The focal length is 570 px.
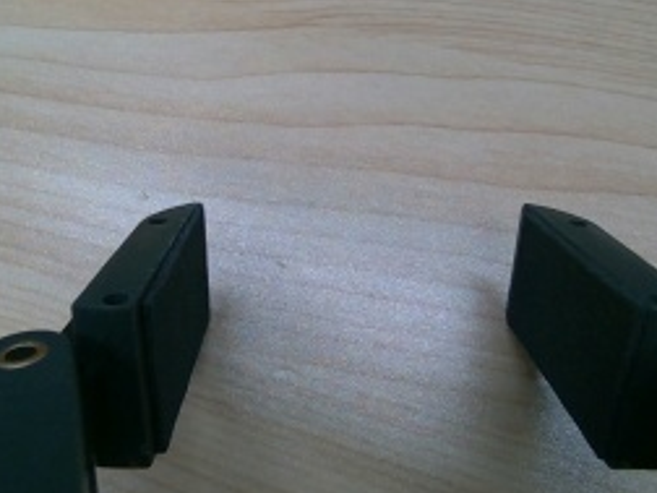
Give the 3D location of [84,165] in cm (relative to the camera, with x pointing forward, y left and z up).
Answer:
(12.3, 5.4, 1.8)

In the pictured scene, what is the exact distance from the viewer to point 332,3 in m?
0.148

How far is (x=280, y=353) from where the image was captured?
0.107 m

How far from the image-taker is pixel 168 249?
79 mm

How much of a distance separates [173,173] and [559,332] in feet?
0.273

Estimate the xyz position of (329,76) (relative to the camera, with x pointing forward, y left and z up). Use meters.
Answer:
(0.137, 0.000, 0.041)

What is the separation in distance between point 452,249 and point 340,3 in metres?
0.075

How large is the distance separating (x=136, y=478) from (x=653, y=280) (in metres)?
0.085

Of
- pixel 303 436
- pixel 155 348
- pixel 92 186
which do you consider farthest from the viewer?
pixel 92 186

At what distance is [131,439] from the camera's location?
70 mm

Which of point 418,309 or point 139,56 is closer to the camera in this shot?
point 418,309

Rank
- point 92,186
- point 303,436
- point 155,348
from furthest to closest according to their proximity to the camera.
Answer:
point 92,186 > point 303,436 > point 155,348

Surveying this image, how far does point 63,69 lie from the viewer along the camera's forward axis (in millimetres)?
135

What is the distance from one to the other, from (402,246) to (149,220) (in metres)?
0.052

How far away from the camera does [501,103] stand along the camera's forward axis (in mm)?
135

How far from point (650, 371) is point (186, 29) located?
12.6 centimetres

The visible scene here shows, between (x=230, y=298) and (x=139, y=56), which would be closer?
(x=230, y=298)

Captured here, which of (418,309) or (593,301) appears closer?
(593,301)

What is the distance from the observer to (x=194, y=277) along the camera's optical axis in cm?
8.8

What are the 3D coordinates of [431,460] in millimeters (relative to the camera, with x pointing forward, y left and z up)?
(99, -18, -37)

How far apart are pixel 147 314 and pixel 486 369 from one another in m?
0.066

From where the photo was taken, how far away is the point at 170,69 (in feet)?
0.447

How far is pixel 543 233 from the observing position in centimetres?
8.7
